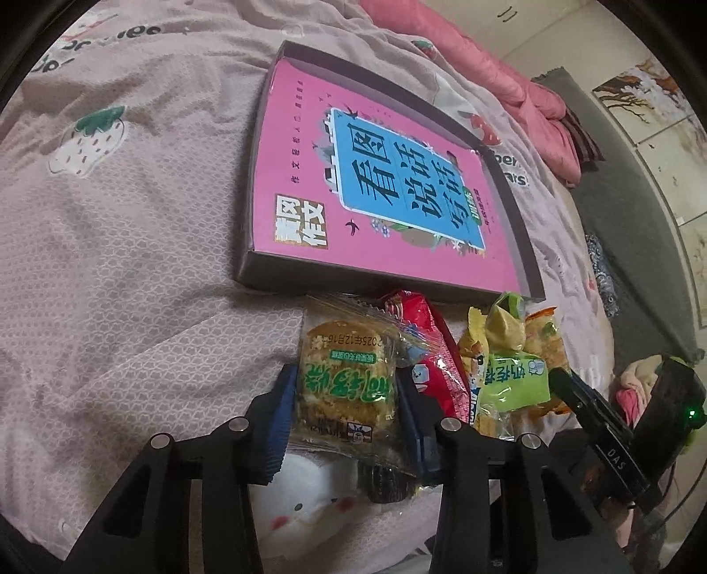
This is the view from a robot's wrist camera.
Looking at pixel column 200, row 265 and pixel column 412, row 325, the one further back is pixel column 412, row 325.
In this image, the depth of pixel column 192, row 267 is roughly 4 inches.
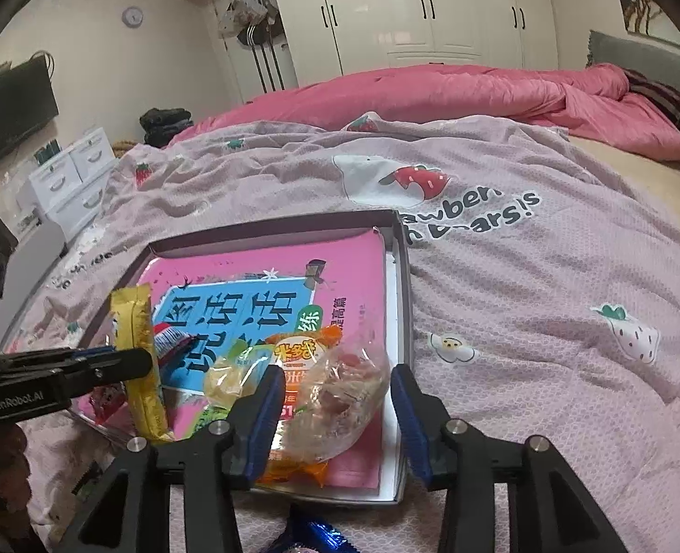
Looking at pixel column 303, row 364 and pixel column 351, row 168, the one further back is pixel column 351, row 168.
In this image, the depth of pixel column 545, row 428 is roughly 4 inches.
